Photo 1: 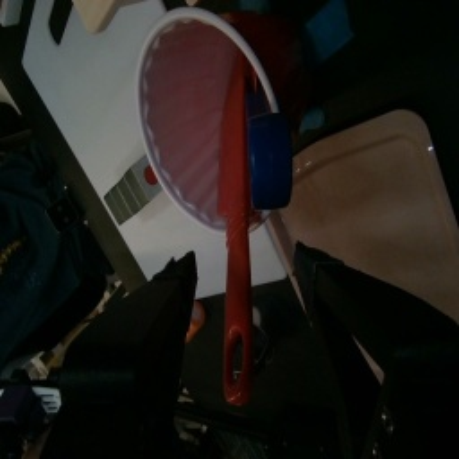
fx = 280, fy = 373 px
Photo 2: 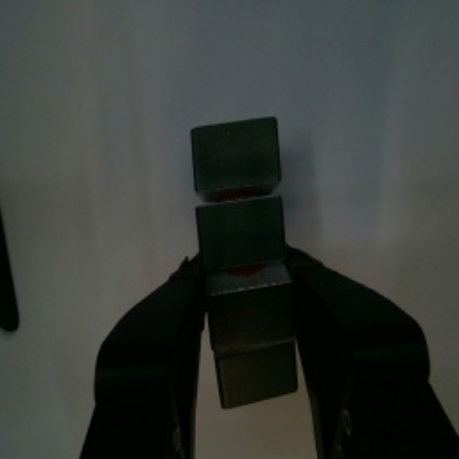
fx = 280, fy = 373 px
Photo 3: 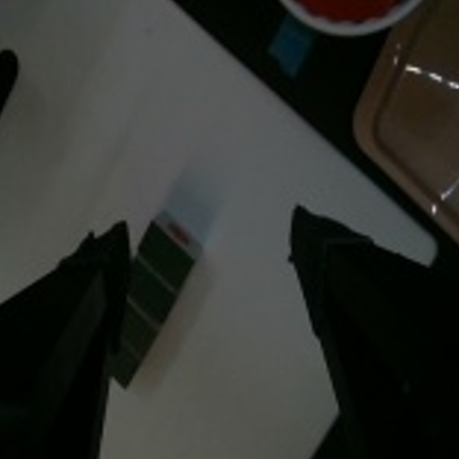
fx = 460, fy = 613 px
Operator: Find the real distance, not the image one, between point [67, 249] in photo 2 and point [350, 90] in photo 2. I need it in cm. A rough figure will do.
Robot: 19 centimeters.
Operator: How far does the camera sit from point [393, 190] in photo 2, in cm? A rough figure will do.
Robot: 15 centimeters.
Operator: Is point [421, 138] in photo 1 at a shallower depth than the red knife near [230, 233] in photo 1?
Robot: No.
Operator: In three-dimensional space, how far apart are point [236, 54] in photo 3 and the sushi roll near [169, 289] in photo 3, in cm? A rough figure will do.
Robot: 14 centimeters.
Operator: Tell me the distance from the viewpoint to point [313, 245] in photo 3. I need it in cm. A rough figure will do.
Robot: 13 centimeters.
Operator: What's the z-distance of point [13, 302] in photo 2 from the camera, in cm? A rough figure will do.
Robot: 19 centimeters.
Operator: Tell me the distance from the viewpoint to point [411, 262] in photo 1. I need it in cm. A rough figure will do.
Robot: 24 centimeters.
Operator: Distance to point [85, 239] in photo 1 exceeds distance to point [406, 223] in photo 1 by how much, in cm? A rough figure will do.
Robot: 49 centimeters.
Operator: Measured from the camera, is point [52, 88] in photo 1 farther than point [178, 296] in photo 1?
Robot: Yes.
